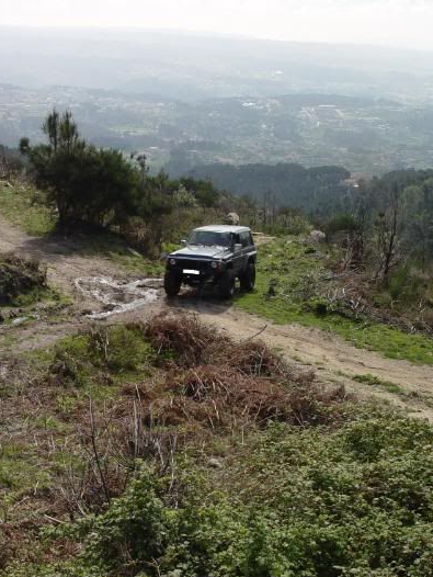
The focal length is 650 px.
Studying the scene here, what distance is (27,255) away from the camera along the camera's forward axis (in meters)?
19.4

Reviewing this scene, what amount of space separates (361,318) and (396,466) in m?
9.94

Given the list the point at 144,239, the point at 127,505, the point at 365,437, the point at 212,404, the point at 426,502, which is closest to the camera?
the point at 127,505

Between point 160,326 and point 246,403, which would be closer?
point 246,403

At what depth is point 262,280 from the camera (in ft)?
69.1

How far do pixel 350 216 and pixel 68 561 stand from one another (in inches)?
1541

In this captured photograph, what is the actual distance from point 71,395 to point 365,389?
5385 mm

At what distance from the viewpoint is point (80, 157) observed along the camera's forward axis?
2197 cm

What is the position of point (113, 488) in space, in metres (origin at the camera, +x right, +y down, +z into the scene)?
(-1.12, 2.18, 7.15)

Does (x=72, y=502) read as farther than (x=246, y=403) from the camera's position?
No

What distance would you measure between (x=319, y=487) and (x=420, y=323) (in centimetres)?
1098

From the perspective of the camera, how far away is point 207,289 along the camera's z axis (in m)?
17.6

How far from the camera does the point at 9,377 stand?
1052cm

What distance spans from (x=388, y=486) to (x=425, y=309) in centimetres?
1186

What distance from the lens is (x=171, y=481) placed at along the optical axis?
6892 mm

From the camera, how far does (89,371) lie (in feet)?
37.0

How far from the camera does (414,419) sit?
9.42 meters

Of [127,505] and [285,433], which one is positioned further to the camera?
[285,433]

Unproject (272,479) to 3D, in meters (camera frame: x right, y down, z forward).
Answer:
(0.63, 2.15, 7.38)

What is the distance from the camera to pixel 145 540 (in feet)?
19.1

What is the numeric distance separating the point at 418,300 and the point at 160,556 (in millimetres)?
14950

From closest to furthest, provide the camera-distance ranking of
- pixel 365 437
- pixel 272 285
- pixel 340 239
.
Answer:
1. pixel 365 437
2. pixel 272 285
3. pixel 340 239

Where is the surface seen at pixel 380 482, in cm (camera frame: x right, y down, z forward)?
(186, 219, 745)
